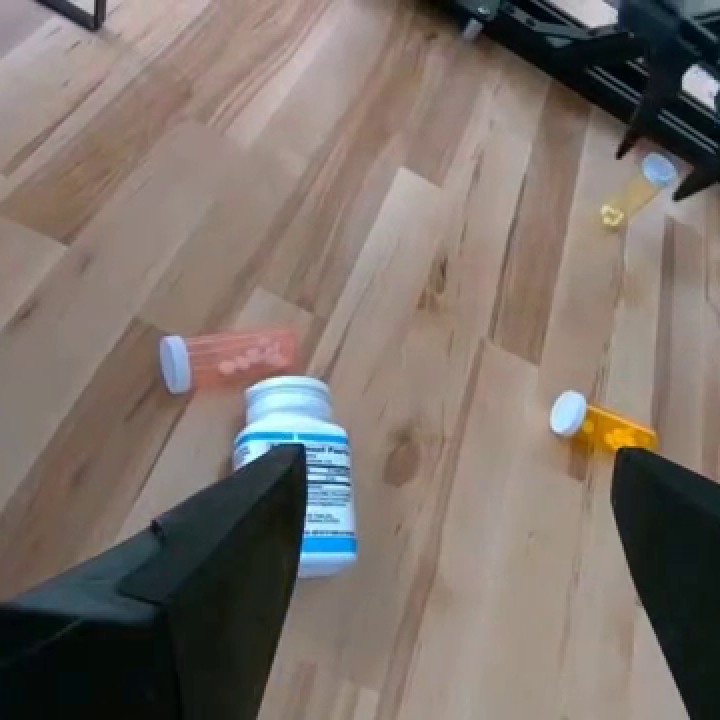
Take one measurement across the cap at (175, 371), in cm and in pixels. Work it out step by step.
Physical size ≈ 2.6 cm
Endpoints: (172, 336), (178, 393)
Size in the image = √((178 − 172)² + (393 − 336)²) = 57 px
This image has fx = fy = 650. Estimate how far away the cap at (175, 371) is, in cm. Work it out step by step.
Distance from the camera = focal length × physical size / size in the image = 650 × 2.6 / 57 = 29.6 cm
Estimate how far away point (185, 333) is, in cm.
32.2
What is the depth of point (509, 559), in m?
0.339
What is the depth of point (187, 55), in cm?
40.8
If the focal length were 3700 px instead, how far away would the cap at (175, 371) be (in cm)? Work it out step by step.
Distance from the camera = focal length × physical size / size in the image = 3700 × 2.6 / 57 = 168.8 cm
